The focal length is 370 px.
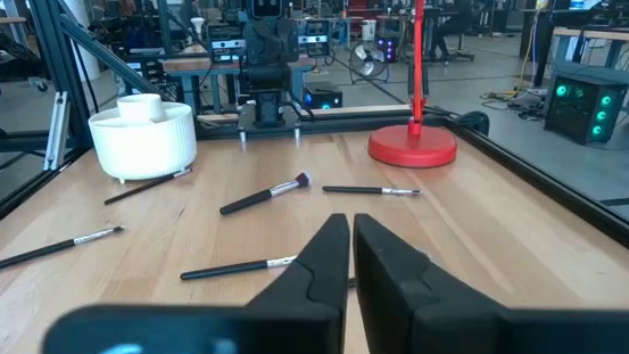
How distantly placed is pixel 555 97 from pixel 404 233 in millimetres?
3325

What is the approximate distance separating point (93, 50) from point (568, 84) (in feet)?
11.10

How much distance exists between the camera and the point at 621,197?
2057mm

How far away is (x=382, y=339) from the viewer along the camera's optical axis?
7.7 cm

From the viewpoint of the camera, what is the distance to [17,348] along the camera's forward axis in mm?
296

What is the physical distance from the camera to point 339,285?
0.07m

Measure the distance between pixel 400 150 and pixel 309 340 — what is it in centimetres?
56.7

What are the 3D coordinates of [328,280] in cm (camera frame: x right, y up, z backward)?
(0.2, -1.9, -6.8)

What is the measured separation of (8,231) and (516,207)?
0.63 meters

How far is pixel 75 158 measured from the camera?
25.72 inches

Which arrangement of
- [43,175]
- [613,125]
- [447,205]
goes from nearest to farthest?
[447,205]
[43,175]
[613,125]

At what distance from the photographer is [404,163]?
583 millimetres

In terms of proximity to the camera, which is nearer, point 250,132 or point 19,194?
point 19,194

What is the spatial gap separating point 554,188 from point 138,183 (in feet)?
1.93

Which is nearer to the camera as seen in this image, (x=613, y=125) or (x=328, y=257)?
(x=328, y=257)

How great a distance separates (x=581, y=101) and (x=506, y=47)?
2158mm

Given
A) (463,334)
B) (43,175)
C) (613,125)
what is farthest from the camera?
(613,125)

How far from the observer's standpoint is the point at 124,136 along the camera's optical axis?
0.51 metres

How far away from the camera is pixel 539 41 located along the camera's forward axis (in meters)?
3.67

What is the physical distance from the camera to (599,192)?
2.12m

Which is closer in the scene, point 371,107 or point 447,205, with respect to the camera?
point 447,205

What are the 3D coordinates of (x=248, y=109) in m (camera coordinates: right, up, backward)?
(-0.138, 0.141, -0.779)

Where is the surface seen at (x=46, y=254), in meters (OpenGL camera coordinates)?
(-0.297, -0.086, -0.405)
